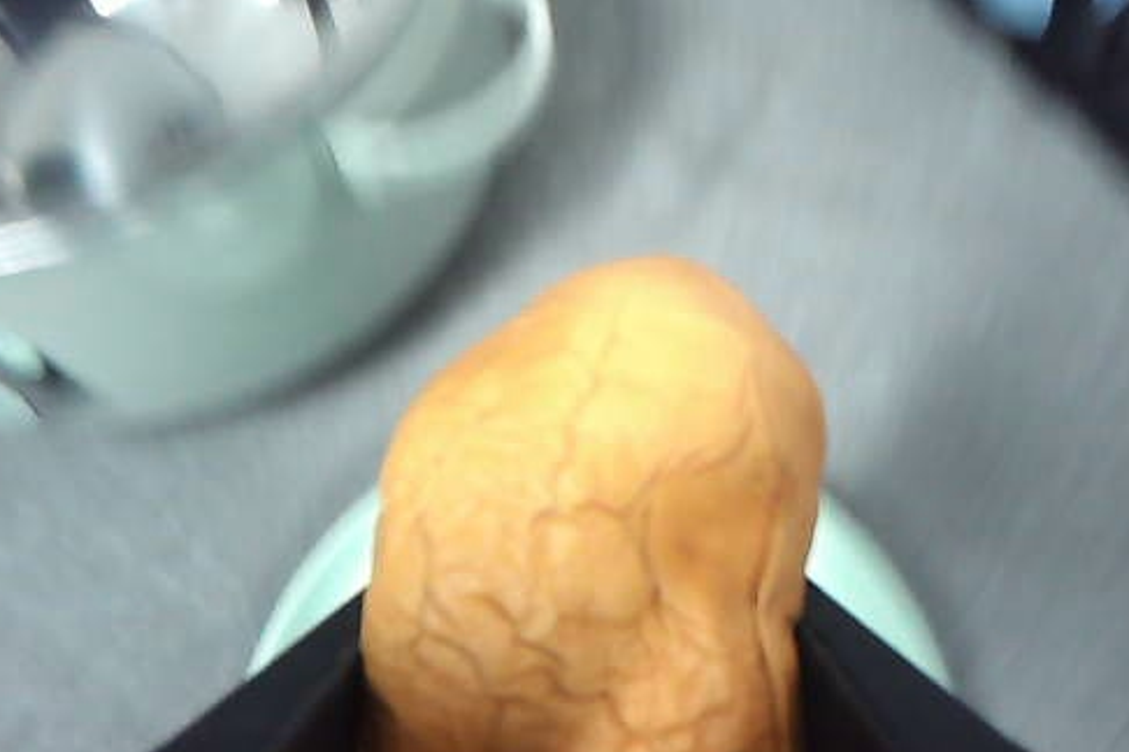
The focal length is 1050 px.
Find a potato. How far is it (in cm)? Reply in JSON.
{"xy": [600, 483], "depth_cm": 9.9}
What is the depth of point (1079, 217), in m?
0.372
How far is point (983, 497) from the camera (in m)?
0.340
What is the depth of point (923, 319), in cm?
36.1
